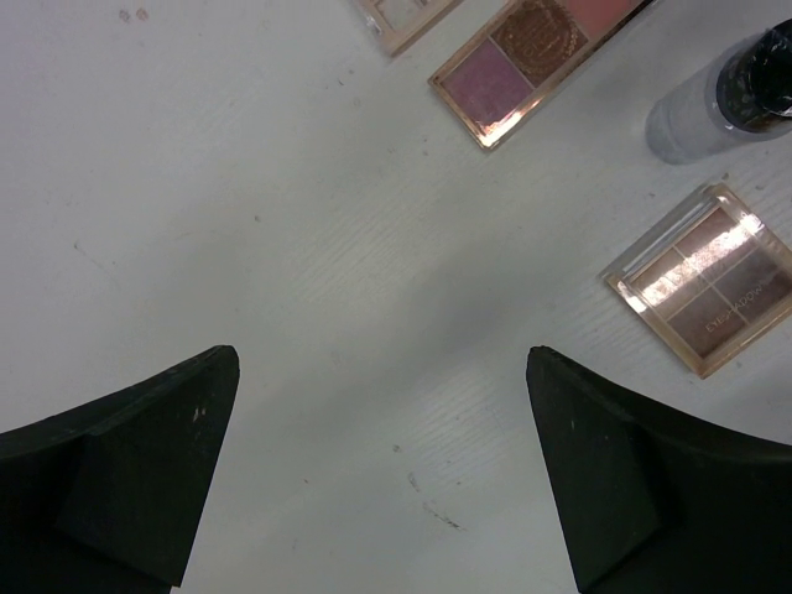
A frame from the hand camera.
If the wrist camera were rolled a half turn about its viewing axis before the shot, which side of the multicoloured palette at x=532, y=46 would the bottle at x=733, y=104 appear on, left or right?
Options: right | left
left
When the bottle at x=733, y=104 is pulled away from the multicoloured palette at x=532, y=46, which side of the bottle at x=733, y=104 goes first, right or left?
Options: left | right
right
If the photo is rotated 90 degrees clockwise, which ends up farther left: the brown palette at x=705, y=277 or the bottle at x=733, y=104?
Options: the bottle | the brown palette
the brown palette
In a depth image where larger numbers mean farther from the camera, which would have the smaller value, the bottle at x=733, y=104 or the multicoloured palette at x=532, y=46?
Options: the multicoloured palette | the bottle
the bottle
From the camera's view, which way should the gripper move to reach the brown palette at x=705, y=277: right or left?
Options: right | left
right
